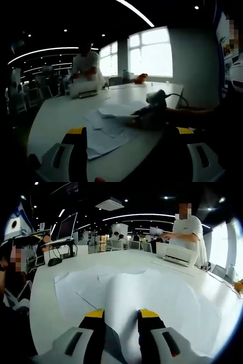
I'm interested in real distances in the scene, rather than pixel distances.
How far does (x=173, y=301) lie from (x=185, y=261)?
0.66 m

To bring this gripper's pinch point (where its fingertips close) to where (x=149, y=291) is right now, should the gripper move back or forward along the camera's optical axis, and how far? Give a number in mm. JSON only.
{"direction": "forward", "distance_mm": 54}

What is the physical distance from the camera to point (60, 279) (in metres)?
0.19

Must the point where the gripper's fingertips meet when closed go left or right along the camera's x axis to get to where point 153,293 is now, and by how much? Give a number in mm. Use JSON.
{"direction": "right", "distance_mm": 62}

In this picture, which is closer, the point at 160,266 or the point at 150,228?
the point at 160,266

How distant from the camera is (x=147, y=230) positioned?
463.6cm

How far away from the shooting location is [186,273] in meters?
0.34

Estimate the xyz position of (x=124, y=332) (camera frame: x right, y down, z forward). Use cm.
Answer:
(0.4, 7.4, 8.1)

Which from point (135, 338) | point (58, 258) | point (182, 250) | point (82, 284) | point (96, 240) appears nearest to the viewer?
point (135, 338)

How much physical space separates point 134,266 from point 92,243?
16.668 ft

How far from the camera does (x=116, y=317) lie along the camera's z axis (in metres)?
0.09

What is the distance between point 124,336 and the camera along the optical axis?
0.08 meters

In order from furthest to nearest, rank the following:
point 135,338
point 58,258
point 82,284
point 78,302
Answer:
1. point 58,258
2. point 82,284
3. point 78,302
4. point 135,338

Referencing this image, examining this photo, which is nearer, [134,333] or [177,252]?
[134,333]

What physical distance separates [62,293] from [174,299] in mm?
259

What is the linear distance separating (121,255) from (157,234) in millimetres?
2887

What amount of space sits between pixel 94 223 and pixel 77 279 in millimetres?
5658

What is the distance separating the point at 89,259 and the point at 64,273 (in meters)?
0.22

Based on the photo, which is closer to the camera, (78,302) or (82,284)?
(78,302)

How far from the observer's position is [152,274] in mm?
287

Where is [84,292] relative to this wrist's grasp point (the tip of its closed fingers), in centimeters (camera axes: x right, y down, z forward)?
(-9.4, -1.3, 3.2)

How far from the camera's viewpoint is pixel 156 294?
171mm

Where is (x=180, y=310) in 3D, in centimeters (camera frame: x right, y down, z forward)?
(12.0, 7.5, 11.7)

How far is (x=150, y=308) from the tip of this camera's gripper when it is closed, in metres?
0.04

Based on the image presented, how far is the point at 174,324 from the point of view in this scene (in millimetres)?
91

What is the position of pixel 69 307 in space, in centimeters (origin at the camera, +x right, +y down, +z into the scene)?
(-9.5, 6.1, 11.3)

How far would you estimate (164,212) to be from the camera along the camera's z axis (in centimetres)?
257.5
